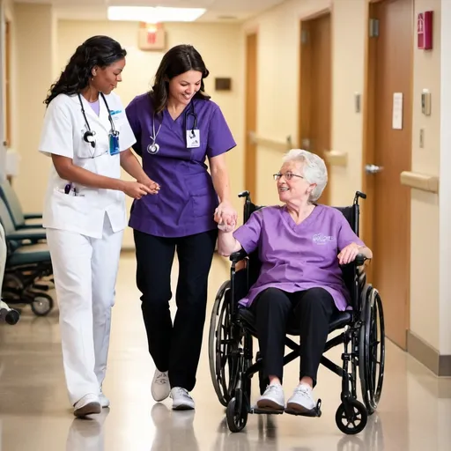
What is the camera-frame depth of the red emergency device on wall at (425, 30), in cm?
756.8
